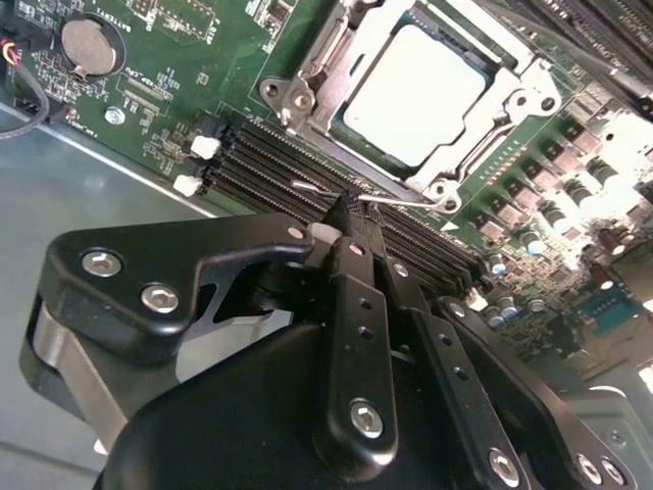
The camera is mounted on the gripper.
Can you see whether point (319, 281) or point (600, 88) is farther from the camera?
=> Point (600, 88) is deeper.
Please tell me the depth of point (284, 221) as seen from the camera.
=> It's roughly 11.4 cm from the lens.
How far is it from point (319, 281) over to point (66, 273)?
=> They're about 6.1 cm apart.
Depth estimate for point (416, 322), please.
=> The camera is 9.7 cm from point (416, 322).
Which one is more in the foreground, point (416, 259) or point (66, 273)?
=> Point (66, 273) is closest.
